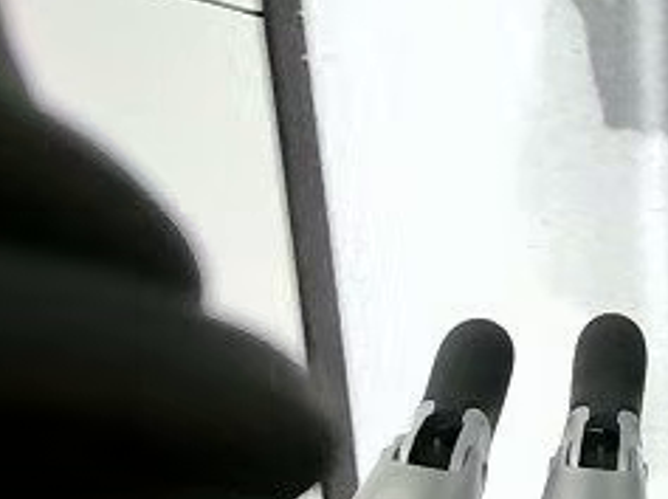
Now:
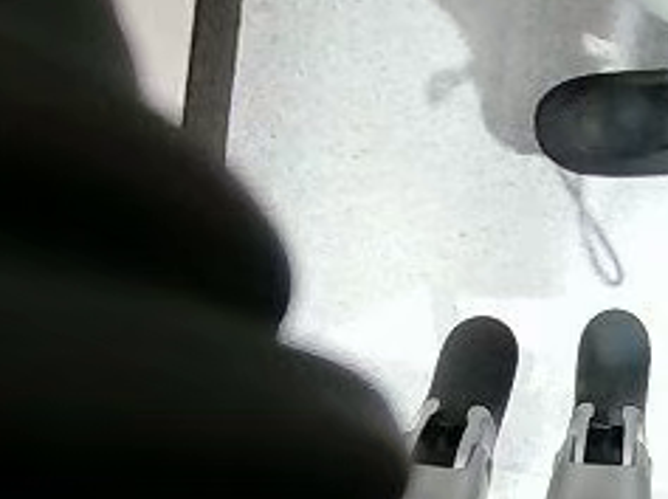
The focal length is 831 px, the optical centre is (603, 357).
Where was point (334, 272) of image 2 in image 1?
[436, 284]
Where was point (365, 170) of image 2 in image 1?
[443, 185]
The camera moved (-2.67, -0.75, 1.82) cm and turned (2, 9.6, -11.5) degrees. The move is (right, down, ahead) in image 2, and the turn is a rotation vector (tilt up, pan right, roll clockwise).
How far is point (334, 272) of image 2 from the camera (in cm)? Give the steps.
In image 1: (436, 284)
Lens distortion: small
Corrected for the turn = (436, 284) rotated by (-2, -9.6, 11.5) degrees = (303, 263)
Parallax in x = 303 - 334 = -31 px
Pixels from centre = 303 - 603 = -300 px
Depth = (focal length * move right - pixels from centre * move ahead) / parallax = (831 * (-2.67) - (-300) * 1.82) / (-31) = (-2218.77 - (-546)) / (-31) = -1672.77 / (-31) = 54.0 cm
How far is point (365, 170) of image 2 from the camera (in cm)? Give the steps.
In image 1: (443, 185)
Lens distortion: small
Corrected for the turn = (443, 185) rotated by (-2, -9.6, 11.5) degrees = (332, 164)
Parallax in x = 332 - 365 = -33 px
Pixels from centre = 332 - 603 = -271 px
Depth = (focal length * move right - pixels from centre * move ahead) / parallax = (831 * (-2.67) - (-271) * 1.82) / (-33) = (-2218.77 - (-493.22)) / (-33) = -1725.55 / (-33) = 52.3 cm
